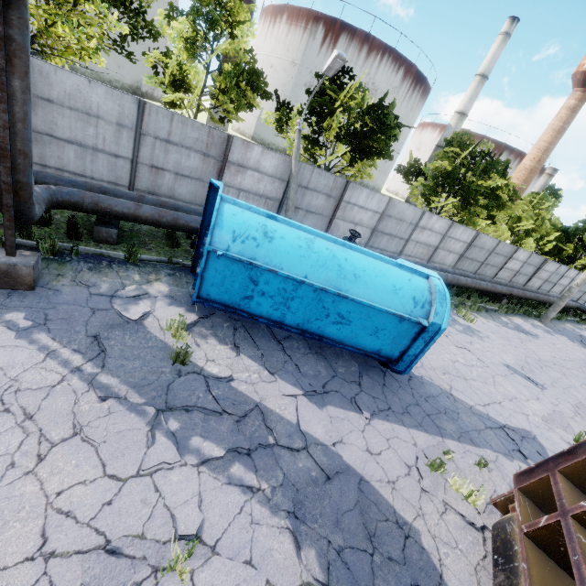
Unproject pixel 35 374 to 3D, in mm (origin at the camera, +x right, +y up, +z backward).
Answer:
(-3935, -1251, -4473)

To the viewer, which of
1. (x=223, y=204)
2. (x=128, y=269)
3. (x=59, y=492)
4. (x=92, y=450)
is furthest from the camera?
(x=128, y=269)

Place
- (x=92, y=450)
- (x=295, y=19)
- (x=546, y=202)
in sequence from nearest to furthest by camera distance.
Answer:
(x=92, y=450) → (x=546, y=202) → (x=295, y=19)

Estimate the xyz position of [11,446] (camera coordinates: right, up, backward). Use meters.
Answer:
(-3.48, -1.89, -3.62)

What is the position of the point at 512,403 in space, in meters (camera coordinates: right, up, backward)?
(6.88, -3.46, -9.20)

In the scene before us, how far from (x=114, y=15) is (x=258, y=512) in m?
14.4

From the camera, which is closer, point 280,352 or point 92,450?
point 92,450

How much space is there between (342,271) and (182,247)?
6.09 meters

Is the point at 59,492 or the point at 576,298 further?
the point at 576,298

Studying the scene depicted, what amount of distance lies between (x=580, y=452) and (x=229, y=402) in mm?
5520

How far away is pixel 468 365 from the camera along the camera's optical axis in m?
10.3

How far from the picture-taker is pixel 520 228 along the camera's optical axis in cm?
2580

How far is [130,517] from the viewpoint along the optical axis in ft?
11.3

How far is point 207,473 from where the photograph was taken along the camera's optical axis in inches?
165

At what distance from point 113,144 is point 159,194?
201 cm

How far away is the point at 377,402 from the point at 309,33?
89.0 m

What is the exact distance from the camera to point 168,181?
35.3 feet

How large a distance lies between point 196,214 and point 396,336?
290 inches

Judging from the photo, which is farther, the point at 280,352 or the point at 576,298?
the point at 576,298

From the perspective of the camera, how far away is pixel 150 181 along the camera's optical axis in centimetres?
1055

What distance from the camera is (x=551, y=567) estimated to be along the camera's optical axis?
392 cm

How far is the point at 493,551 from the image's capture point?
4559 mm

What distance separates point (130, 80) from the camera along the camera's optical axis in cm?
6134
